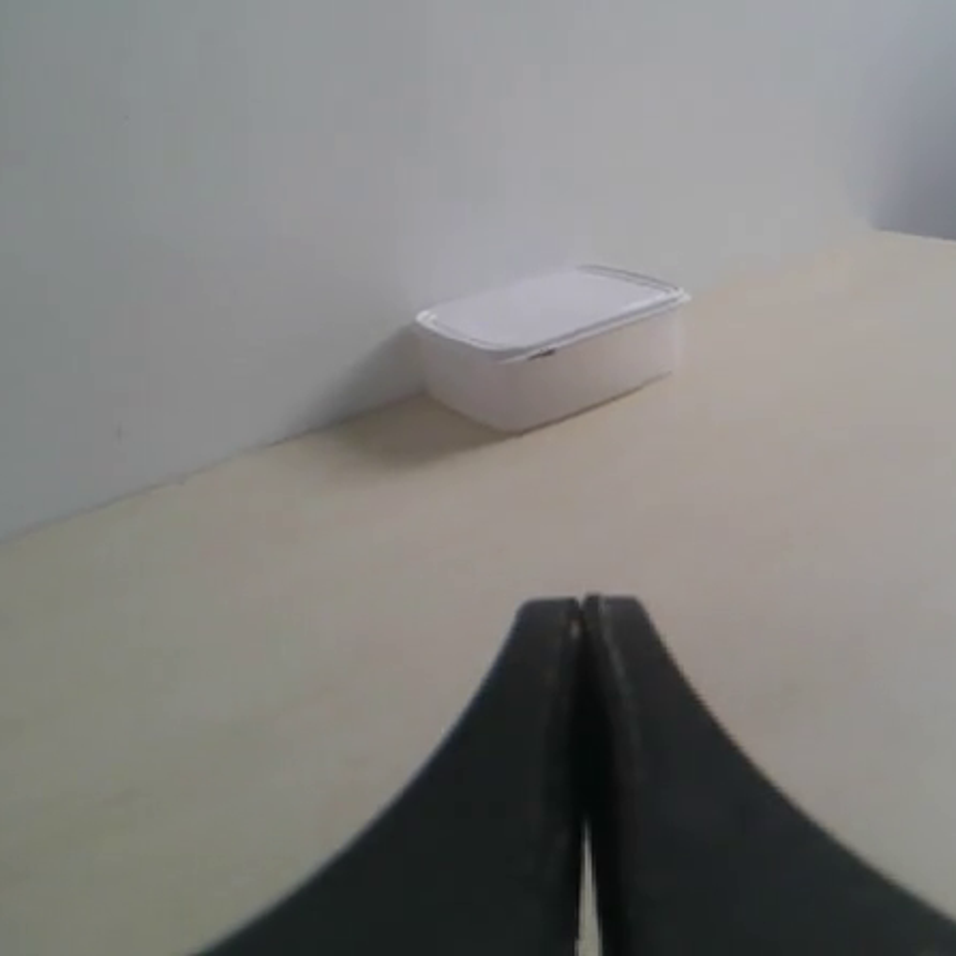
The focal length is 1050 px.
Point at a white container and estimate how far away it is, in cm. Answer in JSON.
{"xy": [547, 346], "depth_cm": 71.8}
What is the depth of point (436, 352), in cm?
76.5
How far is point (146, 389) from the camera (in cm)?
68.2
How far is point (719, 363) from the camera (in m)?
0.82
